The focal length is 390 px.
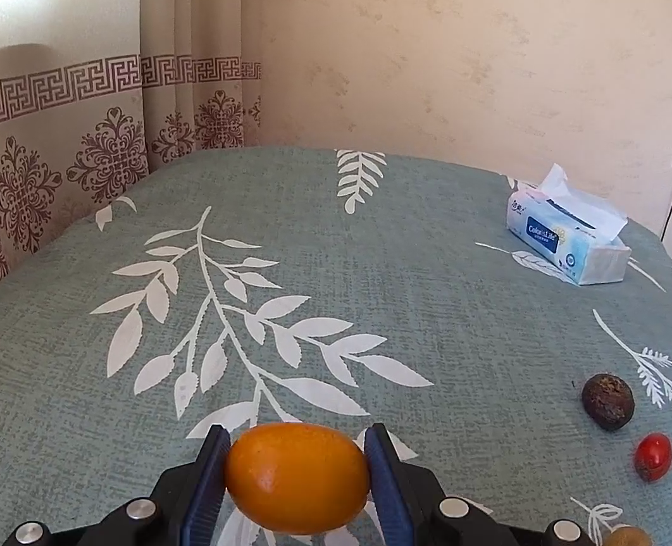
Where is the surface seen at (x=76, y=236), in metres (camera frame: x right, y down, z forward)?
(-0.234, -0.042, 0.299)

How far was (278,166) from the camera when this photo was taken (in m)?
0.481

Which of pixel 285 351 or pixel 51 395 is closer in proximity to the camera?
pixel 51 395

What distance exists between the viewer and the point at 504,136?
3.521ft

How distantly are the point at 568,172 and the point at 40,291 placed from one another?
4.465ft

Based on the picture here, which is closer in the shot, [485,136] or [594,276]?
[594,276]

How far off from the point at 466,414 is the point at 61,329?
0.244 metres

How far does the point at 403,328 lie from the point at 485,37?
3.593ft

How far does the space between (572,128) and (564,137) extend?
48mm

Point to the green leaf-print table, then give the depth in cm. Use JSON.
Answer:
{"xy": [47, 423], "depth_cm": 14.2}

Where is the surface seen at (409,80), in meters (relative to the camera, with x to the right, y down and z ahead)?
(0.221, -0.563, 1.021)

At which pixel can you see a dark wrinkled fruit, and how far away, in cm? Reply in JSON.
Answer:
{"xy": [607, 401], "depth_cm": 18.1}

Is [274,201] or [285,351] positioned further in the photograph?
[274,201]

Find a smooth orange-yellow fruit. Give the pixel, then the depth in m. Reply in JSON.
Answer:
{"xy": [297, 476], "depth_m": 0.091}

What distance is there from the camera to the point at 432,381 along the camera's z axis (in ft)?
0.685

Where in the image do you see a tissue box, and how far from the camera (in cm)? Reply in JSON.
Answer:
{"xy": [570, 240], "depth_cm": 32.9}

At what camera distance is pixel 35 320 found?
0.197 metres

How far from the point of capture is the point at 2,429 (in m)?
0.128

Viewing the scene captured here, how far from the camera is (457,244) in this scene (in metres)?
0.359

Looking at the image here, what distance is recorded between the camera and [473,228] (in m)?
0.404

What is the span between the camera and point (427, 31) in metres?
0.949

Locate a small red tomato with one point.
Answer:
[653,455]
